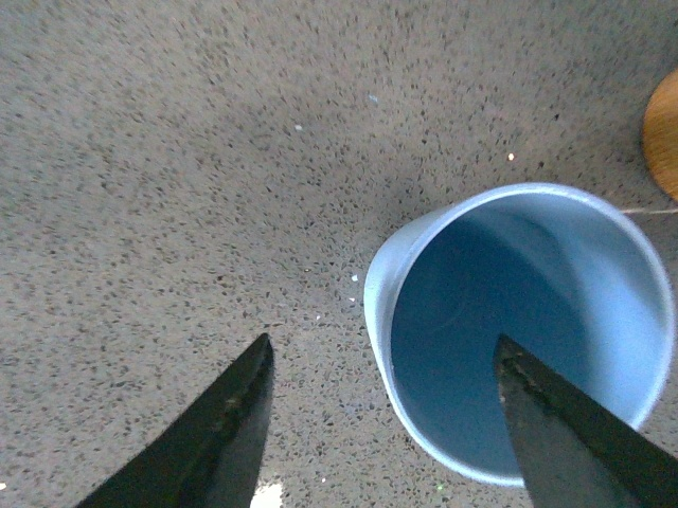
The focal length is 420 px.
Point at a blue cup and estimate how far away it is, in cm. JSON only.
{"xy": [537, 264], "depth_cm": 14.8}
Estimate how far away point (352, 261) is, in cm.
20.4
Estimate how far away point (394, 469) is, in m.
0.207
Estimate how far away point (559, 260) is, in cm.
13.4
